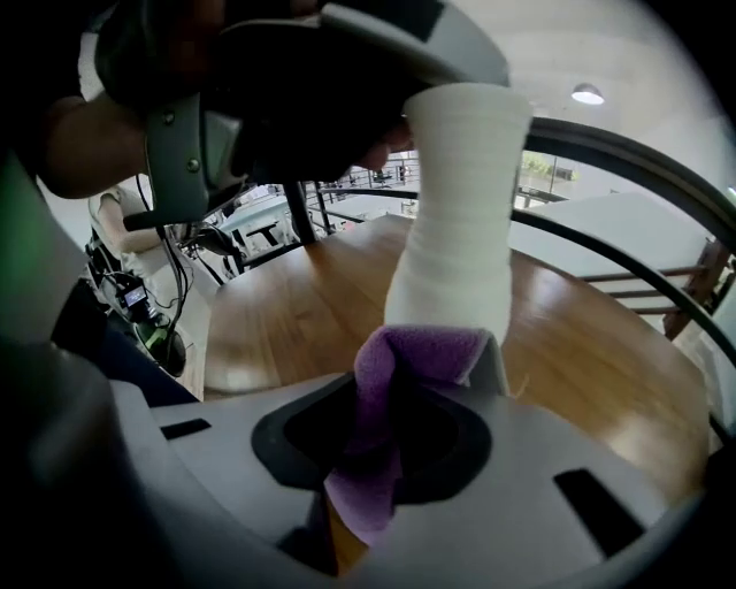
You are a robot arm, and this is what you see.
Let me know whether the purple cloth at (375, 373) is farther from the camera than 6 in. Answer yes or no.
No.

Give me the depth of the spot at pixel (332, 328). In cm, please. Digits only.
23.8

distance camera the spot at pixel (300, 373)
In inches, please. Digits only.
7.4

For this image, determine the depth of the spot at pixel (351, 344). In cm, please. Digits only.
21.4

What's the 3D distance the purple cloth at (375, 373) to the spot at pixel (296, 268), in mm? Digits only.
361

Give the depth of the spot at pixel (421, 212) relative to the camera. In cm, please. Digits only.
8.9

